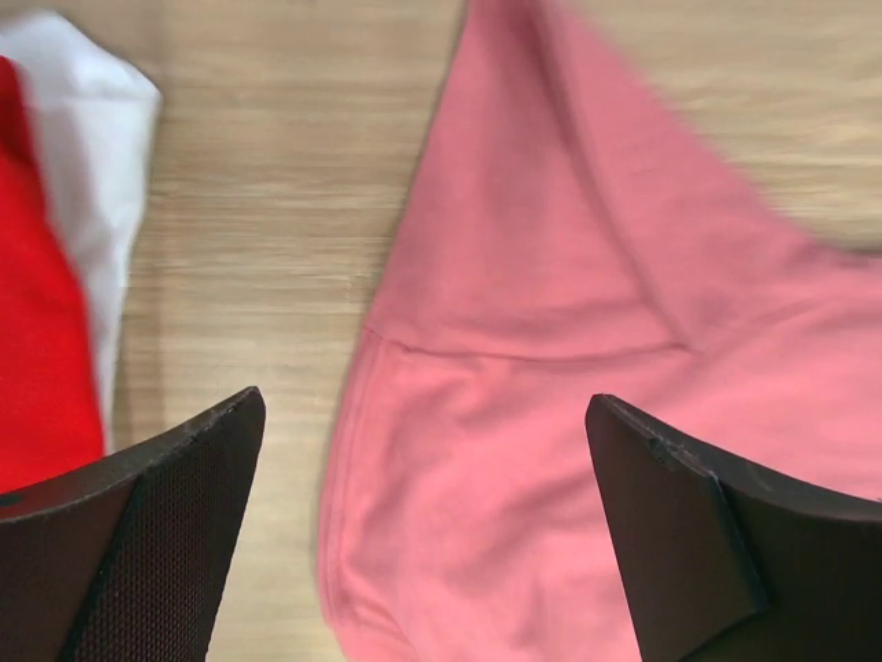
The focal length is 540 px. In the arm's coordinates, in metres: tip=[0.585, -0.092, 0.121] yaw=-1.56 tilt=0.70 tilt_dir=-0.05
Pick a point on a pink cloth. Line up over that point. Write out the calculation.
Pink cloth: pixel (580, 254)
Where the gripper would land: (421, 337)
Error right in the image ≈ 0.070 m
Error up in the image ≈ 0.036 m
Image right, in the arm's axes = (cos(yaw), sin(yaw)) = (cos(-1.56), sin(-1.56)) = (0.011, -1.000)
Image up, in the arm's axes = (-sin(yaw), cos(yaw)) = (1.000, 0.011)
Move = error right · image right + error up · image up = 0.070 · (0.011, -1.000) + 0.036 · (1.000, 0.011) = (0.037, -0.070) m
Goal = tip + move = (0.585, -0.092) + (0.037, -0.070) = (0.622, -0.162) m
Distance to move = √(0.037² + (-0.070)²) = 0.079 m
Lined up to begin with (within 0.02 m)? 0.079 ≥ 0.02, so no
